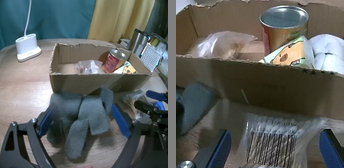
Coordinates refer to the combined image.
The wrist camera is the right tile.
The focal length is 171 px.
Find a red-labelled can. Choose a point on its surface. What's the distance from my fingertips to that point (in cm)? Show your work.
Where the fingertips would meet: at (276, 133), depth: about 12.9 cm
Red-labelled can: at (284, 27), depth: about 16.3 cm
Ahead = object depth - fingertip depth = 16.3 - 12.9 = 3.4 cm
Right of the fingertips: about 0.8 cm
Down from the fingertips: about -9.5 cm
Total distance = sqrt(ahead^2 + right^2 + down^2) = sqrt(3.4^2 + 0.8^2 + (-9.5)^2) = 10.1 cm
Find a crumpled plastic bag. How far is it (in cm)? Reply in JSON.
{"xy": [219, 45], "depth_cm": 18.9}
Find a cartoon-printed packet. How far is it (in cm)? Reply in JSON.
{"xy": [287, 55], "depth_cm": 15.6}
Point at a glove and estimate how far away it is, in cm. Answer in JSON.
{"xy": [194, 104], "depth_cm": 15.5}
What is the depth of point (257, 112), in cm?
17.8
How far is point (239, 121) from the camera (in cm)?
17.3
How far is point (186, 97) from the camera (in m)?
0.15
